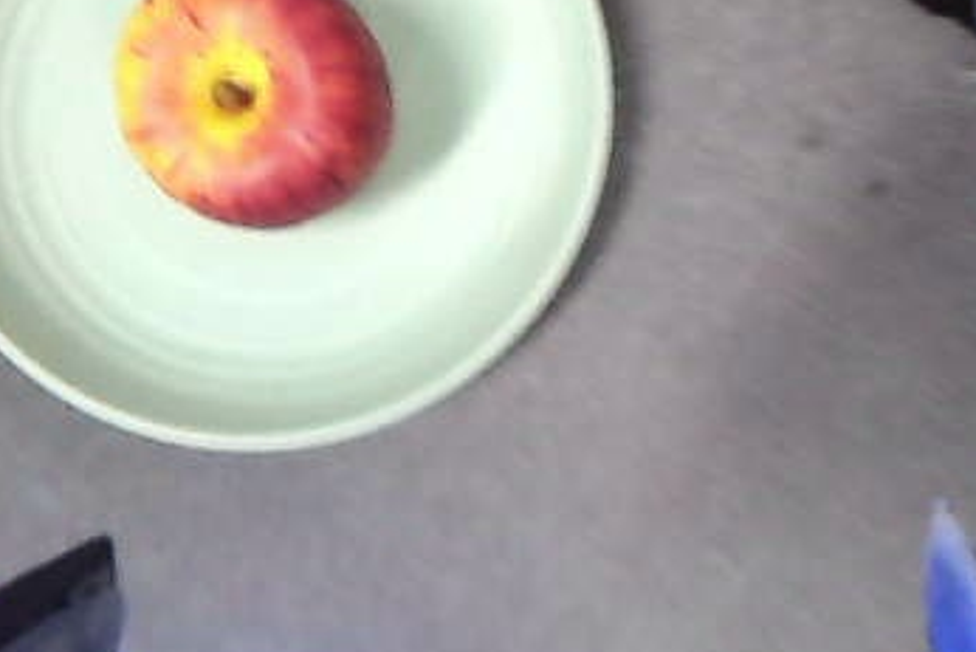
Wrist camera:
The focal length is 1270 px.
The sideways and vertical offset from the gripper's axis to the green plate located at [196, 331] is 0.101 meters left and 0.066 meters down.
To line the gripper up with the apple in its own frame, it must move 0.014 meters up.
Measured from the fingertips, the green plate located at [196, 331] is 0.269 meters away.
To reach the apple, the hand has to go left.
